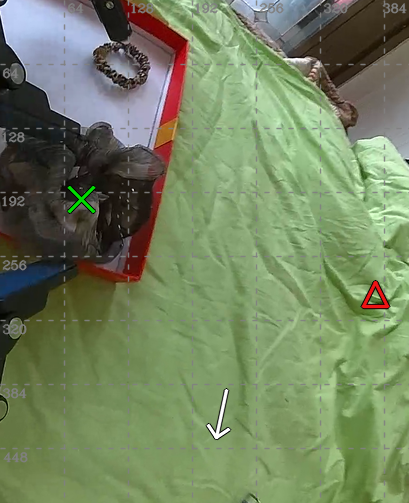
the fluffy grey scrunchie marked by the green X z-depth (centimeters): 10.7
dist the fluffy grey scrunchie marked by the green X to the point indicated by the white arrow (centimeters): 21.9
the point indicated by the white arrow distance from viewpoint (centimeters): 21.1
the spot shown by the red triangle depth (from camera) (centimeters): 37.9
